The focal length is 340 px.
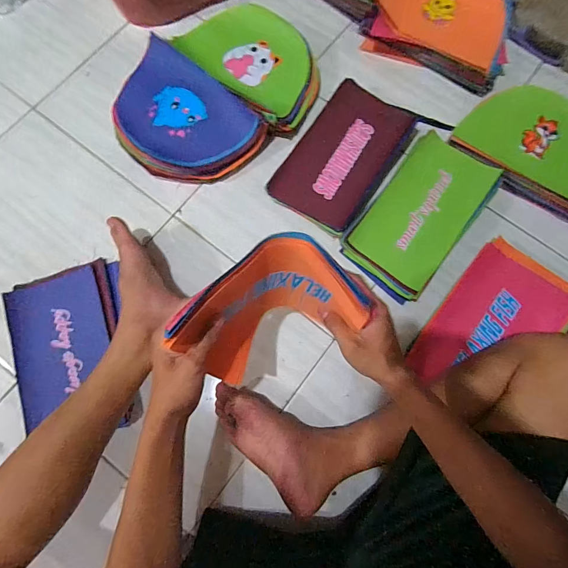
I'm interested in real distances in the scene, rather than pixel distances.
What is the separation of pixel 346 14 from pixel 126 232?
730 millimetres

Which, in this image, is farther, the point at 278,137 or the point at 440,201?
the point at 278,137

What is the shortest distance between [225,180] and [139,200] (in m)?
0.173

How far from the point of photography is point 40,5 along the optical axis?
862mm

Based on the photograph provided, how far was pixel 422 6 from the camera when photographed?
0.762 metres

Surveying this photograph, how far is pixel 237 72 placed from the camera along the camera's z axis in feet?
2.393

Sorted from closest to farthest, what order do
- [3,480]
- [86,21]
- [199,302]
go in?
[199,302], [3,480], [86,21]

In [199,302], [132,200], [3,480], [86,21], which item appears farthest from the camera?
[86,21]

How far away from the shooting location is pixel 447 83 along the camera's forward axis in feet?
2.424

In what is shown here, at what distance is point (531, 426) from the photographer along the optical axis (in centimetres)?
42.9

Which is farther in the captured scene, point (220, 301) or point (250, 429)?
point (250, 429)

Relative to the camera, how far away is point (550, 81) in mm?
774

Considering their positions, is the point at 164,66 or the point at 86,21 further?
the point at 86,21

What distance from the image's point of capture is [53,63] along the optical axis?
2.762 feet

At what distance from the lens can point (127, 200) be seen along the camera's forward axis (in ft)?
2.311

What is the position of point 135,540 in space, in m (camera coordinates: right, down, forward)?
(-0.151, 0.264, 0.351)

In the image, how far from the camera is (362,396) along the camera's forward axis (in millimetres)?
579

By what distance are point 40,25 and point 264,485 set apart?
1.120 metres

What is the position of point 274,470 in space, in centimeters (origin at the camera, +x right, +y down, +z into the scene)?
(-1.2, 28.5, 51.0)

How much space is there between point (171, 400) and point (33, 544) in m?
0.282

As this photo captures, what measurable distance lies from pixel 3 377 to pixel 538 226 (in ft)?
3.651

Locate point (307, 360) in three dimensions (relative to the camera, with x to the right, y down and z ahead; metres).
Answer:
(0.044, 0.141, 0.616)

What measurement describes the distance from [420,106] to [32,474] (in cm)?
96.1
